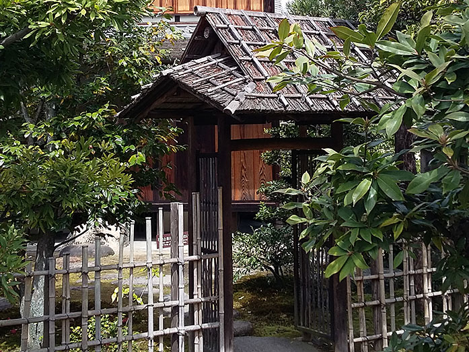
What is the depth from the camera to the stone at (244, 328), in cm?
750.4
